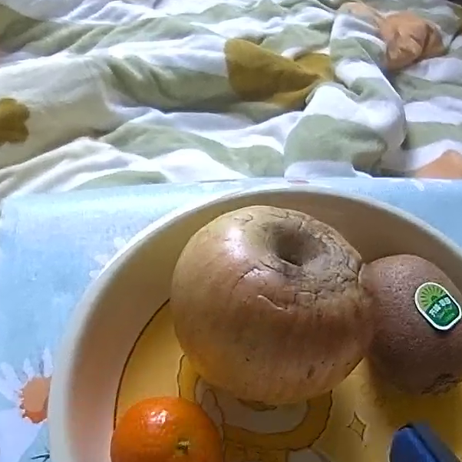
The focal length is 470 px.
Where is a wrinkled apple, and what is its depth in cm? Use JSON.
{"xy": [269, 304], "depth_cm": 13.4}
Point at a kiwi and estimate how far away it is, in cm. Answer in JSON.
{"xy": [424, 322], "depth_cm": 16.5}
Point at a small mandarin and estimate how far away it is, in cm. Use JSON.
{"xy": [166, 449], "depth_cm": 13.9}
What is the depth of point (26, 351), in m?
0.194
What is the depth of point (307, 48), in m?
0.684
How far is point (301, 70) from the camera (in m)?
0.592
